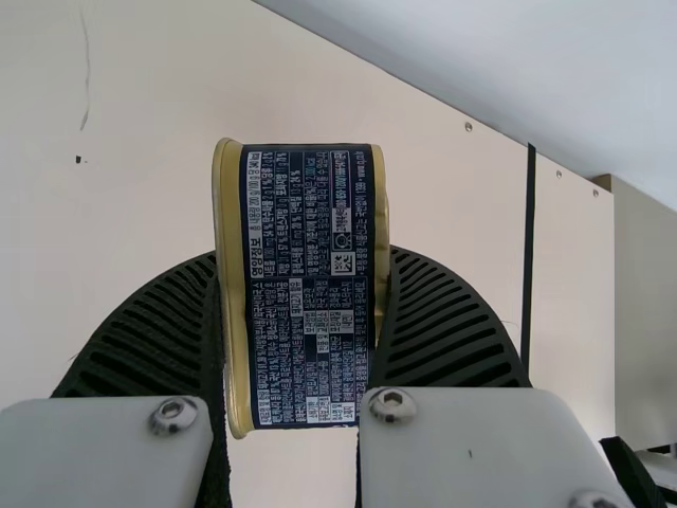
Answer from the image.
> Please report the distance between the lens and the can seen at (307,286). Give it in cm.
11.4 cm.
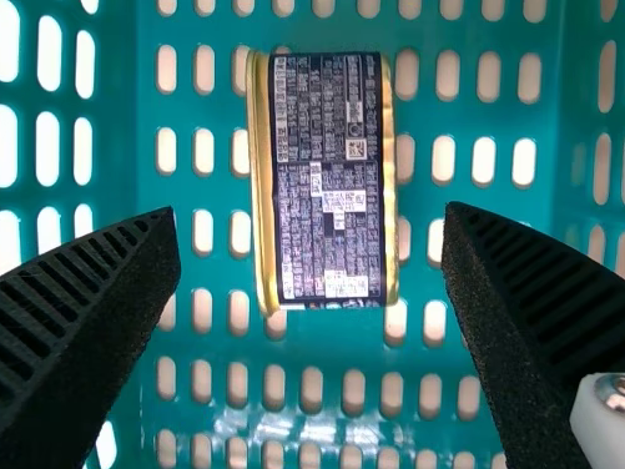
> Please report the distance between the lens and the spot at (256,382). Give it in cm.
23.9 cm.
